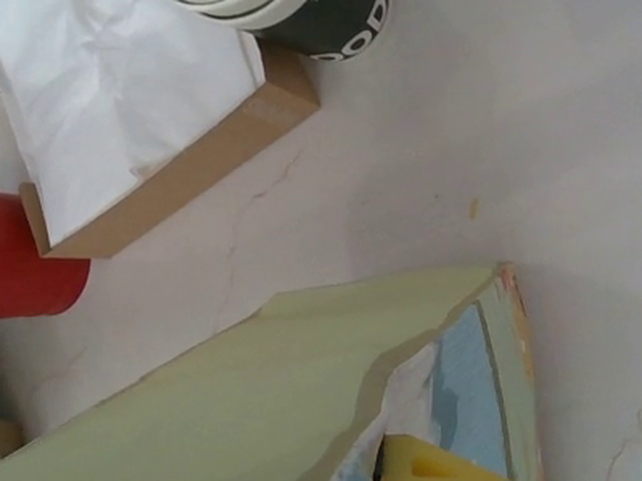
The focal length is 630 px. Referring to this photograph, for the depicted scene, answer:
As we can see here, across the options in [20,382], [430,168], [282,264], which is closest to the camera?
[430,168]

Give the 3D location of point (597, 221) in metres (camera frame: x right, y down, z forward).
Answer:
(0.140, -0.010, 0.310)

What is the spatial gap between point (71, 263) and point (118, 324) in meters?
0.06

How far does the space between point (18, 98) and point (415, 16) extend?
29.7 cm

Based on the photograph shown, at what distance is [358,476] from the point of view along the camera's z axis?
75mm

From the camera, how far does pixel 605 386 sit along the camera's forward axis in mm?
304

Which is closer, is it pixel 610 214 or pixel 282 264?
pixel 610 214

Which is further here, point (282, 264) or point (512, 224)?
point (282, 264)

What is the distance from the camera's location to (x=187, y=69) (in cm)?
39.6

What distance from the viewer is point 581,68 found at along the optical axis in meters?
0.32

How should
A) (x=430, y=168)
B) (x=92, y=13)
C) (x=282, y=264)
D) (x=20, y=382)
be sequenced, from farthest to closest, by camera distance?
(x=20, y=382) > (x=92, y=13) > (x=282, y=264) > (x=430, y=168)

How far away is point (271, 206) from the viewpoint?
411 mm

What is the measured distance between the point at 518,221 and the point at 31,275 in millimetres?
330

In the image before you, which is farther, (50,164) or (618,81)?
(50,164)

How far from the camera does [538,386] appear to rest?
0.32m

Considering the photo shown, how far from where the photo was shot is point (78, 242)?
0.44 metres

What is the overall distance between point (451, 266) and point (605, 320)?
8.4 cm

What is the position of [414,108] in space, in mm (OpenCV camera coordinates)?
(55, -77, 364)

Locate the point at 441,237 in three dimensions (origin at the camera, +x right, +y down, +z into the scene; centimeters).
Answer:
(6.8, -0.2, 35.2)

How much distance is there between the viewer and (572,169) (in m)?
0.32

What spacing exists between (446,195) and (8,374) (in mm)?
395

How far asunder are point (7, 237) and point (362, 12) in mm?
278

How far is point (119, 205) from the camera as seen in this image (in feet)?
1.35
